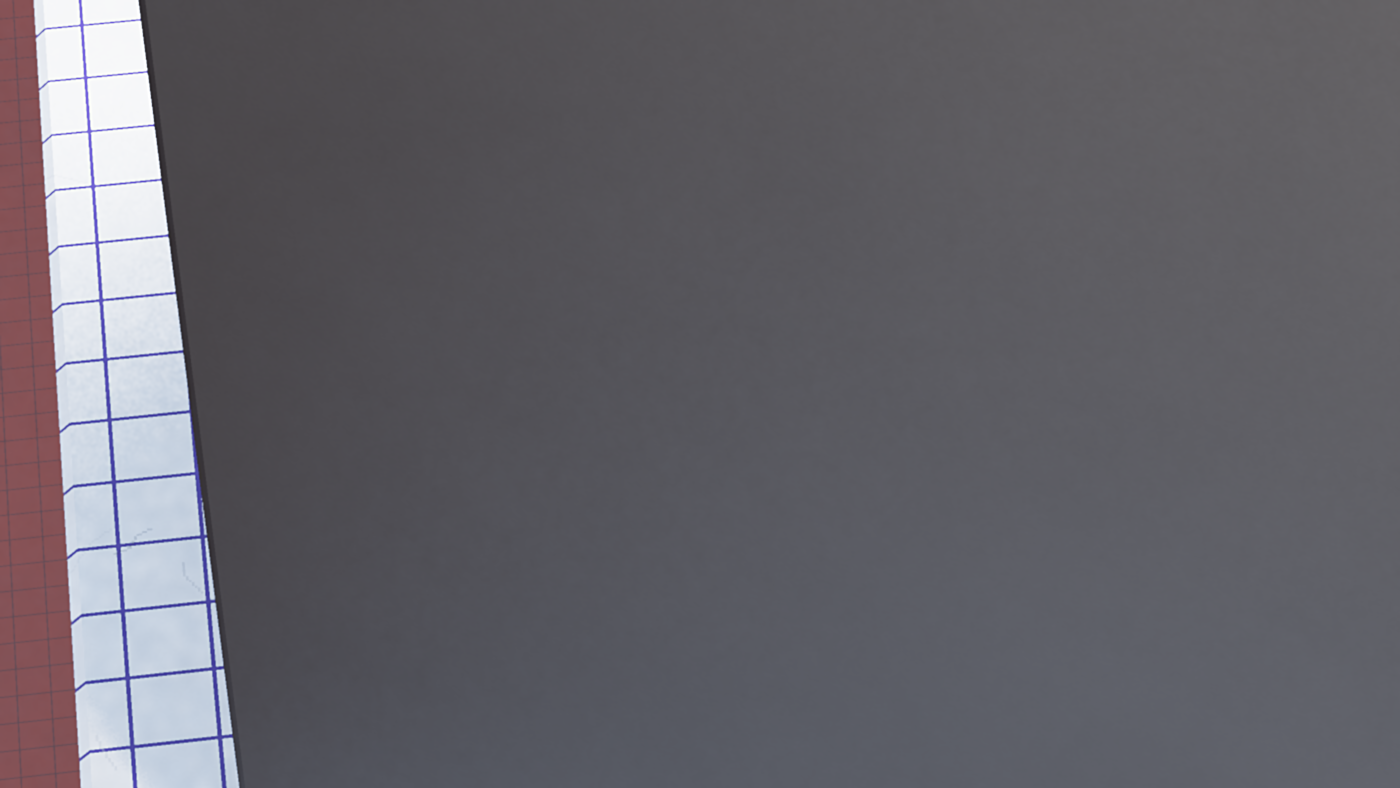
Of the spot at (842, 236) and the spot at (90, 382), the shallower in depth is the spot at (842, 236).
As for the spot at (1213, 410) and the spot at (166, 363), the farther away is the spot at (166, 363).
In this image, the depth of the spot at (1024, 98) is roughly 524 mm.
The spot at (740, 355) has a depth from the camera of 576 mm.
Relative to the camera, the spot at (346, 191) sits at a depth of 575 mm.
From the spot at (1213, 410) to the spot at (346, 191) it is 119 mm.
